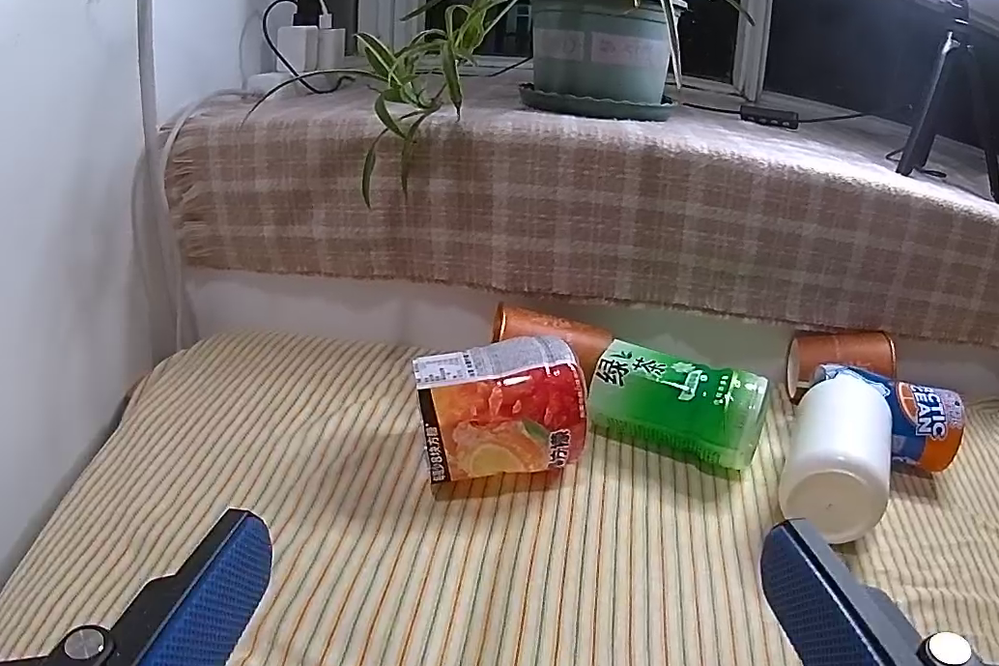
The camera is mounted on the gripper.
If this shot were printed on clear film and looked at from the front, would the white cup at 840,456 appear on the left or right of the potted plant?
right
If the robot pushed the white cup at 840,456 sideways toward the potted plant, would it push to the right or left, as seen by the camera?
left
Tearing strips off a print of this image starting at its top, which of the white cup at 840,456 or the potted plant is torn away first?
the potted plant
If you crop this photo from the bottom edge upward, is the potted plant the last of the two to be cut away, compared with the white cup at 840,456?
yes
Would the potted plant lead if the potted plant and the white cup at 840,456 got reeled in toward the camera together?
no
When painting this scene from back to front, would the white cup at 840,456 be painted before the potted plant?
no
